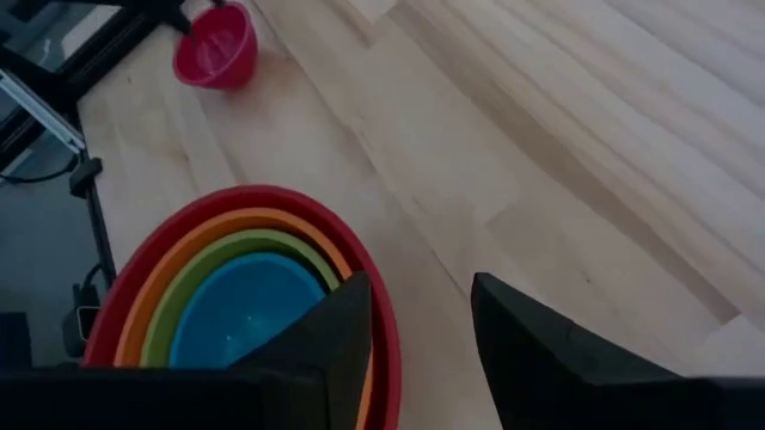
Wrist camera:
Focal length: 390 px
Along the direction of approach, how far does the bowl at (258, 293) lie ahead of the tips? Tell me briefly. Close to 180 millimetres.
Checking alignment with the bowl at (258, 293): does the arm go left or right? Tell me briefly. left
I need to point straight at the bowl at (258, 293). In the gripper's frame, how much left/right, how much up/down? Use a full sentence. Move the gripper 114 millimetres to the left and 114 millimetres down.
